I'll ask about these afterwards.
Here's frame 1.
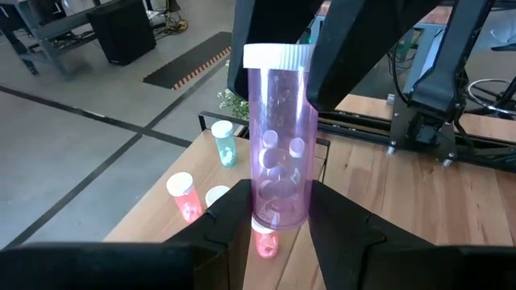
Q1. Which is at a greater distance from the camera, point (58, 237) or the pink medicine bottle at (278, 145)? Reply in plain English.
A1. Comparing point (58, 237) with the pink medicine bottle at (278, 145), the object at greater depth is point (58, 237).

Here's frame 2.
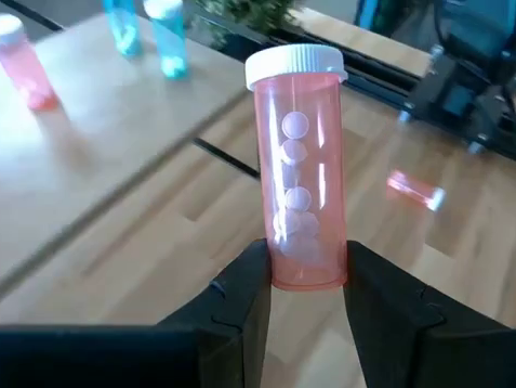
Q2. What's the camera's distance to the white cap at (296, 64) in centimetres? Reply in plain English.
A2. Seen from the camera, the white cap at (296, 64) lies at a depth of 8.9 cm.

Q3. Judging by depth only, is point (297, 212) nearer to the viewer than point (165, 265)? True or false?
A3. true

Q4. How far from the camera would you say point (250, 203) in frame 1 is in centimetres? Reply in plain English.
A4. Point (250, 203) in frame 1 is at a depth of 9.1 cm.

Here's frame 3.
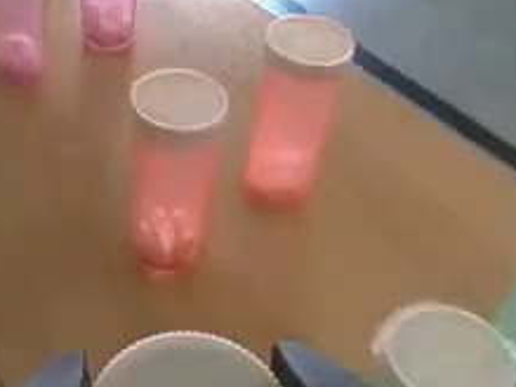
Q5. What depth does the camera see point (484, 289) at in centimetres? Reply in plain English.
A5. From the lens, point (484, 289) is about 26.0 cm away.

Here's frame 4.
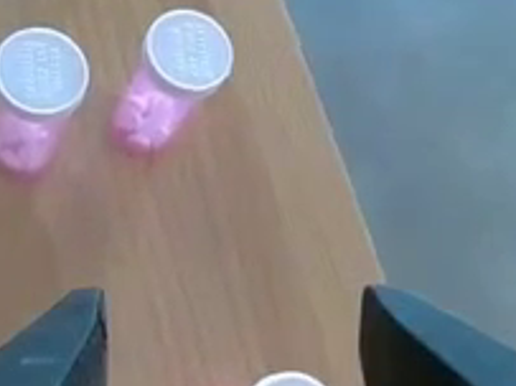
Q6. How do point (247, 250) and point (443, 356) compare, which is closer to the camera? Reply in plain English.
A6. Of point (247, 250) and point (443, 356), the camera is closer to point (443, 356).

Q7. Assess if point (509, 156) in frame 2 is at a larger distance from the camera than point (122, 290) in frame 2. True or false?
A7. true

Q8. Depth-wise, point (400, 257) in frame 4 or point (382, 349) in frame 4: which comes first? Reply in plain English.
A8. Comparing point (400, 257) in frame 4 with point (382, 349) in frame 4, the nearer to the camera is point (382, 349) in frame 4.

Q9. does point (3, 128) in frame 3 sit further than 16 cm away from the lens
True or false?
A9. true

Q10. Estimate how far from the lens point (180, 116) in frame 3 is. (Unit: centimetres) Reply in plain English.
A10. The estimated depth of point (180, 116) in frame 3 from the camera is 20.2 cm.

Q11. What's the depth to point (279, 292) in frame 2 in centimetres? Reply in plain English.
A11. The depth of point (279, 292) in frame 2 is 34.6 cm.

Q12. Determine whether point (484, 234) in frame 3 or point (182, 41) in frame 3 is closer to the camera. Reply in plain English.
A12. Of point (484, 234) in frame 3 and point (182, 41) in frame 3, nearest the camera position is point (484, 234) in frame 3.

